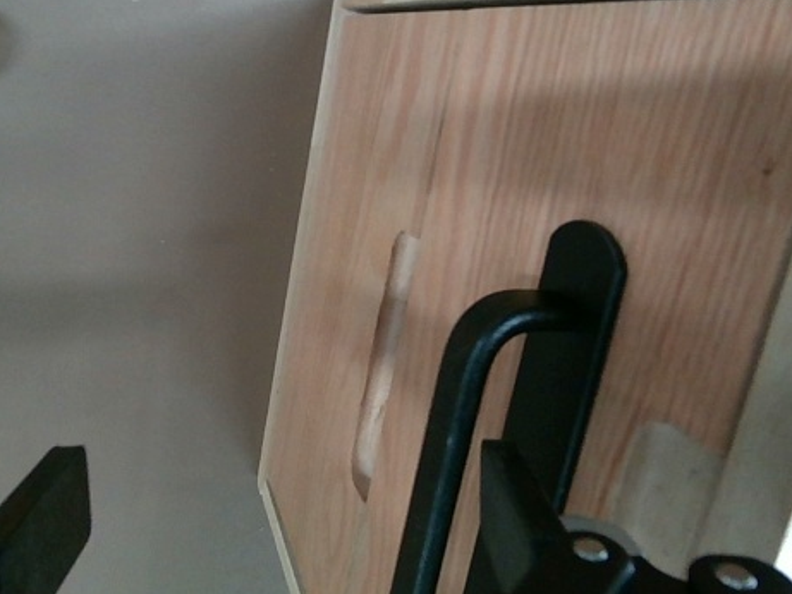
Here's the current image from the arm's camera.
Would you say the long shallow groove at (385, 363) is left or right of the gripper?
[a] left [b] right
[b]
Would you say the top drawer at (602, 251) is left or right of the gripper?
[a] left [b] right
[b]
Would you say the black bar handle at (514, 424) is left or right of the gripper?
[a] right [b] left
[a]
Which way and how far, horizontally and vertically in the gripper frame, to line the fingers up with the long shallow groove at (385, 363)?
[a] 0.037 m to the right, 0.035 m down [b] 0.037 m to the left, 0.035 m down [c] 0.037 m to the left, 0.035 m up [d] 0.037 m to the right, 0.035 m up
[a]
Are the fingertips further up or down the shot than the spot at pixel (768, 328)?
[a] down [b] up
[a]
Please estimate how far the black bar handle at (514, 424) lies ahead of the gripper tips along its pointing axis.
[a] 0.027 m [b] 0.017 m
[a]
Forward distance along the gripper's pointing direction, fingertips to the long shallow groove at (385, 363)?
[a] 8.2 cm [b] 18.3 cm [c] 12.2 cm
[c]
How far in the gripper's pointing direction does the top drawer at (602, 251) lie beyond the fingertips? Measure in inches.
0.4 in
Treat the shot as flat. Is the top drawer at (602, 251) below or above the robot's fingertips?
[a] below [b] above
[b]
